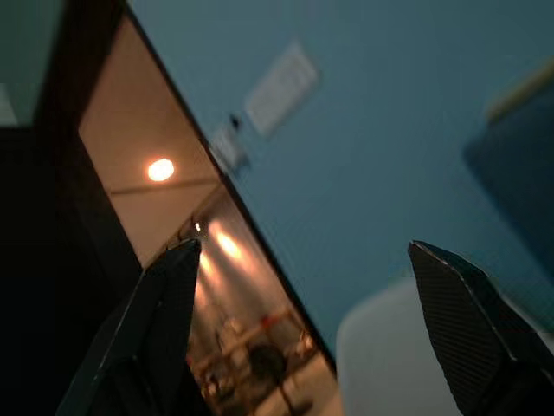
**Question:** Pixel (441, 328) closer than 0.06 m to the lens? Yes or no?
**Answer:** No.

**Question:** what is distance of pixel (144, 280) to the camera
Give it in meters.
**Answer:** About 0.078 m from the camera.

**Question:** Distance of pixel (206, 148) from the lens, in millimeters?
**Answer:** I'd estimate 846 mm.

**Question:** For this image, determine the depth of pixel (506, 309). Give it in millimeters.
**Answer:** Roughly 74 mm.

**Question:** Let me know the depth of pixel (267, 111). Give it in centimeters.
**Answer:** Around 68.6 cm.

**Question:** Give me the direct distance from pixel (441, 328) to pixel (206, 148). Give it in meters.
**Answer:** Straight line: 0.804 m.

